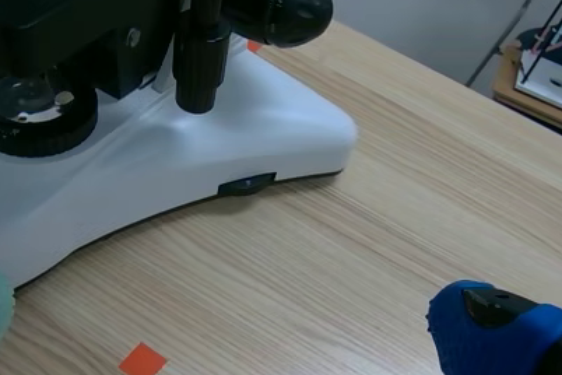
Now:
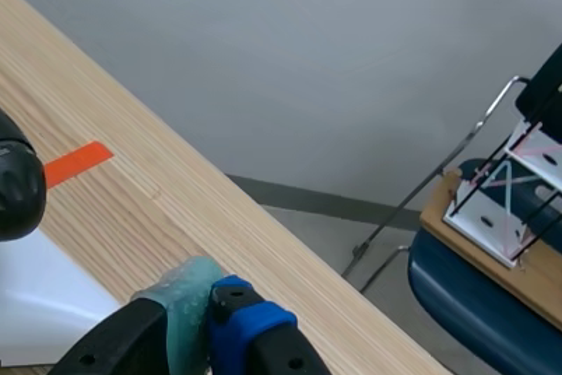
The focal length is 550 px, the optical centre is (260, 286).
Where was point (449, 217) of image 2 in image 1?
[521, 84]
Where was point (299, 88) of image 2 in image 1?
[344, 1]
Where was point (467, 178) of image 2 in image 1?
[527, 47]
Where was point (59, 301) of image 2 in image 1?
[315, 116]
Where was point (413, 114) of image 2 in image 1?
[455, 3]
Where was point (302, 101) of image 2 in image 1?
[348, 14]
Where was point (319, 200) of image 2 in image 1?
hidden
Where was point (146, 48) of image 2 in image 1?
out of view
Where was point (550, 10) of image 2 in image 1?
out of view
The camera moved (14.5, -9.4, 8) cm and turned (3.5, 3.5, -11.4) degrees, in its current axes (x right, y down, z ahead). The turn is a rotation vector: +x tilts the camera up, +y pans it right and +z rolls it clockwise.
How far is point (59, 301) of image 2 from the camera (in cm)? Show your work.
Match in image 1: (315, 116)
Lens distortion: small
With the camera's turn undone = (315, 116) rotated by (-3.5, -3.5, 11.4) degrees = (309, 163)
Shift in x = 309 - 59 = 250 px
Pixels from centre = 309 - 260 = 49 px
Depth = (focal length * move right - pixels from centre * move ahead) / shift = (550 * 14.5 - 49 * 8) / 250 = (7975 - 392) / 250 = 7583 / 250 = 30.3 cm
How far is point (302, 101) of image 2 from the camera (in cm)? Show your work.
Match in image 1: (348, 14)
Lens distortion: small
With the camera's turn undone = (348, 14) rotated by (-3.5, -3.5, 11.4) degrees = (359, 75)
Shift in x = 359 - 302 = 57 px
Pixels from centre = 359 - 260 = 99 px
Depth = (focal length * move right - pixels from centre * move ahead) / shift = (550 * 14.5 - 99 * 8) / 57 = (7975 - 792) / 57 = 7183 / 57 = 126.0 cm
